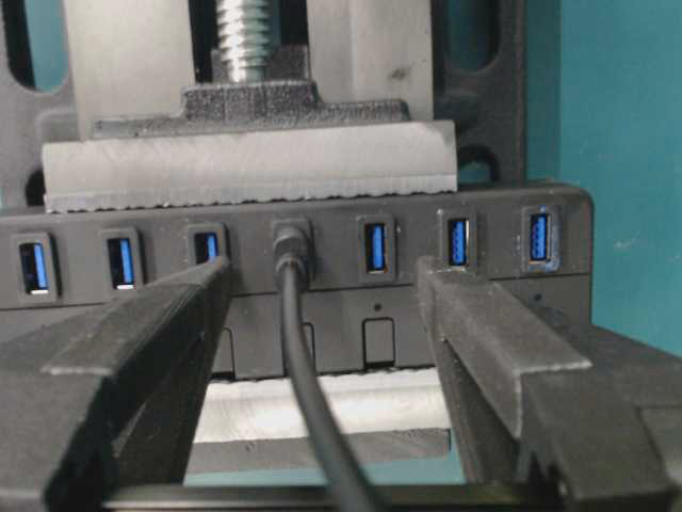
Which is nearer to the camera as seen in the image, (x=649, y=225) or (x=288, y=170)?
(x=288, y=170)

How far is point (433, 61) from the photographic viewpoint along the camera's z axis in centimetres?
20.3

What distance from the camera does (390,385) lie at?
7.06 inches

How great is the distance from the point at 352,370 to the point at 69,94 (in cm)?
11.6

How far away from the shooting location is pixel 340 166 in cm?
16.9

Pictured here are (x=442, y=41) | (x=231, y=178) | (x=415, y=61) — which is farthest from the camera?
(x=442, y=41)

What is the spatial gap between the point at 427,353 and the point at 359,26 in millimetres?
89

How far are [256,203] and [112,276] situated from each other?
0.039 m

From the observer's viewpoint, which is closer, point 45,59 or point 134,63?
point 134,63

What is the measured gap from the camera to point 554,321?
4.24 inches

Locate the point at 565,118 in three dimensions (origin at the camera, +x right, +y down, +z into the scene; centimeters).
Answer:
(7.3, -4.7, 22.2)

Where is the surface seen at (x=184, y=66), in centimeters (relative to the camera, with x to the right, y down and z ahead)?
(-4.1, -5.3, 18.6)

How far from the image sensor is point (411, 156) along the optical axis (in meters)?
0.169

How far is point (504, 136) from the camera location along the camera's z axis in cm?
21.2

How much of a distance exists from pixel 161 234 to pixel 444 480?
0.139 metres

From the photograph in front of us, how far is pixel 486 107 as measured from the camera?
0.210m

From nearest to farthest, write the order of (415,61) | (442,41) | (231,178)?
(231,178)
(415,61)
(442,41)

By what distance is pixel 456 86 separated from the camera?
20.7 cm

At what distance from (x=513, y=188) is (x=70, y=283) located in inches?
4.40

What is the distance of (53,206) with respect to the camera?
168 mm

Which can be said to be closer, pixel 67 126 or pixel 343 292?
pixel 343 292

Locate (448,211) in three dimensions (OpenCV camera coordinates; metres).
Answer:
(0.027, -0.013, 0.171)

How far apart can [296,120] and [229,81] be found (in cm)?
2.1
